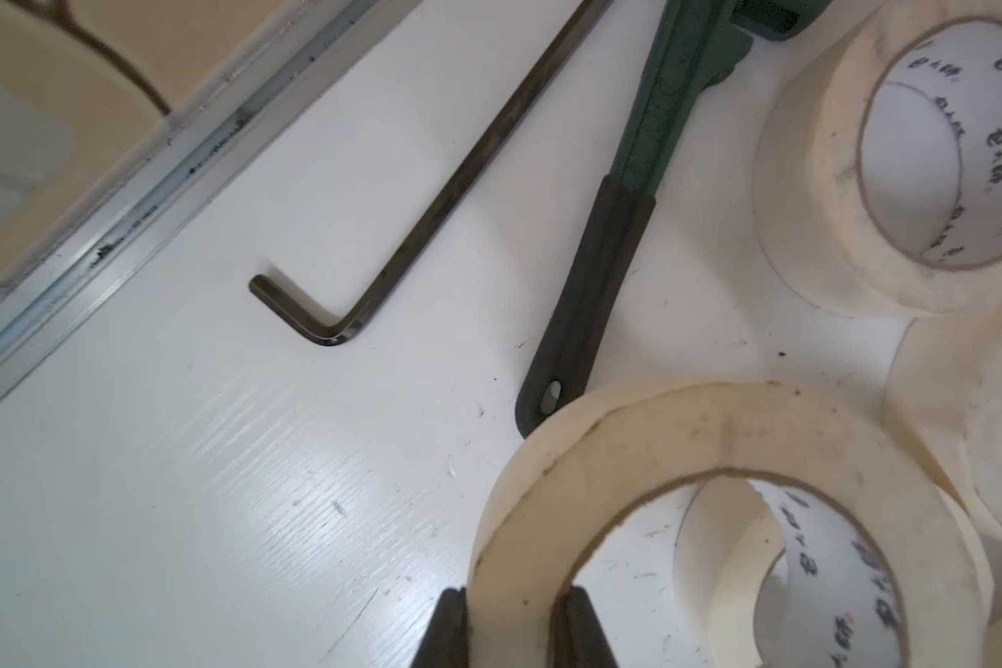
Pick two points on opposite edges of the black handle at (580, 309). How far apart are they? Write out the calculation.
Real size: about 2.2 cm
Edge pixels: (558, 301), (606, 320)
Size in the image = sqrt((606 - 558)^2 + (320 - 301)^2) = 52 px
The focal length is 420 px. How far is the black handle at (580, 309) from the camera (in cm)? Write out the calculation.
Distance = focal length * real size / size in the image = 420 * 2.2 / 52 = 17.8 cm
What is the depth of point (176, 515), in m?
0.188
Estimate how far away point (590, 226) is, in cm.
16.9
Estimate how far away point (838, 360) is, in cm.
19.3
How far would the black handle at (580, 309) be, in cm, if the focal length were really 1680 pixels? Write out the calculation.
Distance = focal length * real size / size in the image = 1680 * 2.2 / 52 = 71.1 cm
